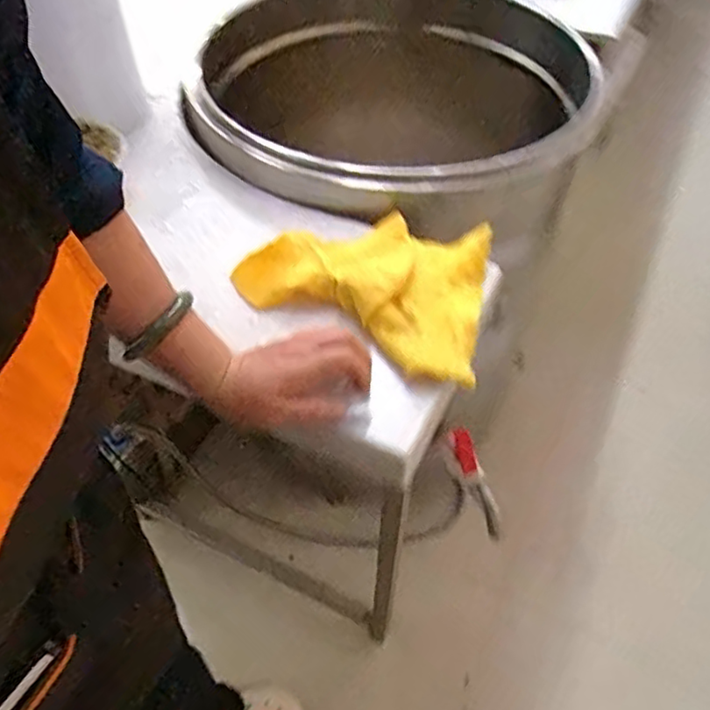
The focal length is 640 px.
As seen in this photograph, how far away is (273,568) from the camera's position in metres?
1.24

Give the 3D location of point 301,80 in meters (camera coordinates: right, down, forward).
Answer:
(-0.120, -0.610, 1.423)

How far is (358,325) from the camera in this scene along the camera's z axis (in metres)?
0.59

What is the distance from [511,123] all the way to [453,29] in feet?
0.74

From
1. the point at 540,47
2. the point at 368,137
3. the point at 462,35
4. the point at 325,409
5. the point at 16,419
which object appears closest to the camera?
the point at 16,419

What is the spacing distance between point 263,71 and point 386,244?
38.49 inches

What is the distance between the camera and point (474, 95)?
1.12m

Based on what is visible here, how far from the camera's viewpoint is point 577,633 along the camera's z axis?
144.2 cm

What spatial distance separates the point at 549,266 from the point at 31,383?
94.1cm

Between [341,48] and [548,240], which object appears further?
[341,48]

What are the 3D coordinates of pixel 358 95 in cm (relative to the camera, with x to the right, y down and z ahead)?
(0.8, -54.2, 134.0)

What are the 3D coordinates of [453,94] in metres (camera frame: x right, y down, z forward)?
(0.178, -0.472, 1.159)

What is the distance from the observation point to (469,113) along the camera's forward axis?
1139 mm

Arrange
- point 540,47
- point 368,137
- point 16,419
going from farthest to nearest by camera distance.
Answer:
1. point 368,137
2. point 540,47
3. point 16,419

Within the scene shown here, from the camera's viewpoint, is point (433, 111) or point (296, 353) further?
point (433, 111)

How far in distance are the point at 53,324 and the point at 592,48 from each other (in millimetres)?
860

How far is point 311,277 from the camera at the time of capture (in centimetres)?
61.7

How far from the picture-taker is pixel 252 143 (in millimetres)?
726

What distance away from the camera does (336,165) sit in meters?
0.71

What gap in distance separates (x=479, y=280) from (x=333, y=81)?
90.2 cm

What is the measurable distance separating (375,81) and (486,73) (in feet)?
0.97

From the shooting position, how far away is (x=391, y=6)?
1219mm

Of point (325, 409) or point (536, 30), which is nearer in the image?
point (325, 409)
